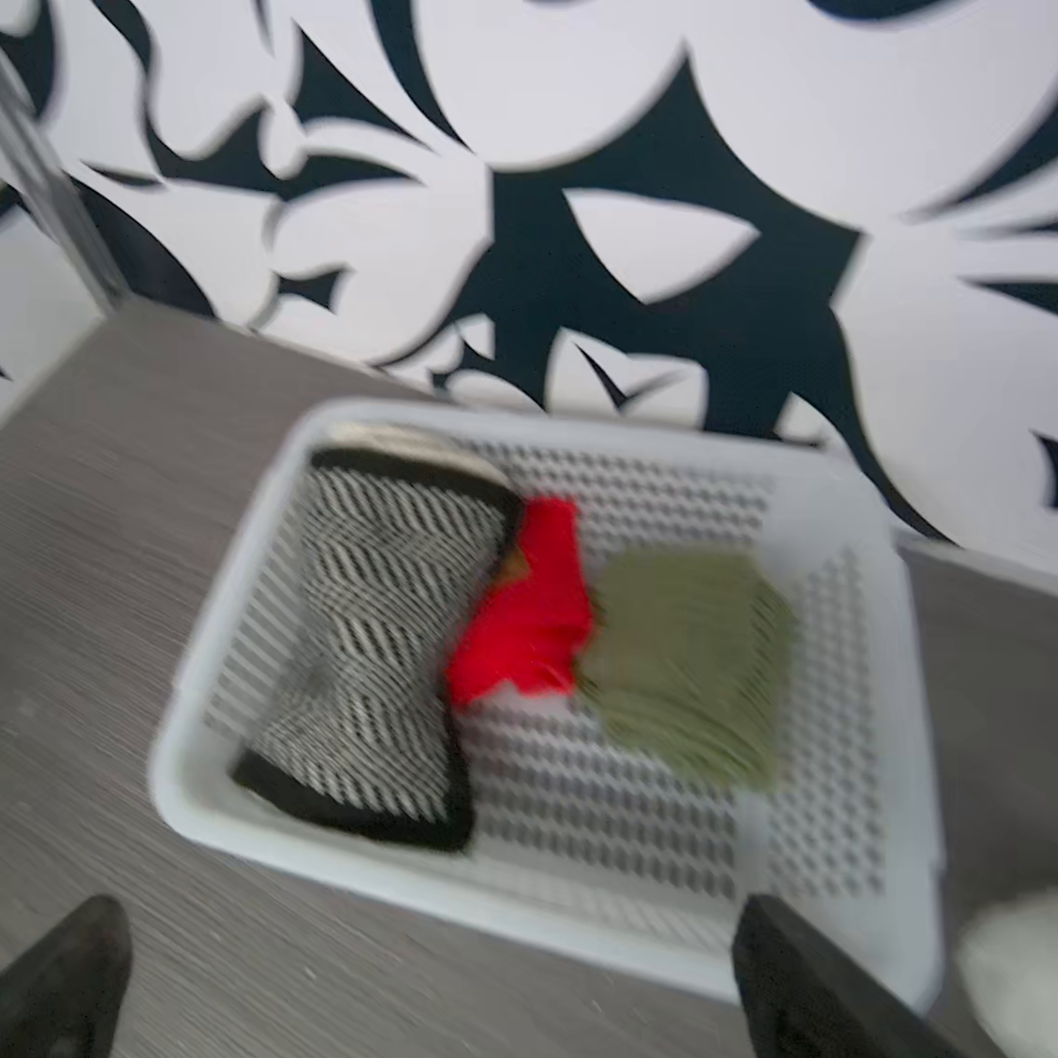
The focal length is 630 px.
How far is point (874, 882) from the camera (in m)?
0.273
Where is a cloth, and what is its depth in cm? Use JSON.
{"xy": [686, 657], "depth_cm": 33.8}
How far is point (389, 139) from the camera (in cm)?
44.1
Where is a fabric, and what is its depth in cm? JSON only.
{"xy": [356, 758], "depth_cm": 31.6}
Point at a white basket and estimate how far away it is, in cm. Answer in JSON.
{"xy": [611, 868], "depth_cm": 35.5}
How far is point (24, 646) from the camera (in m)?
0.492
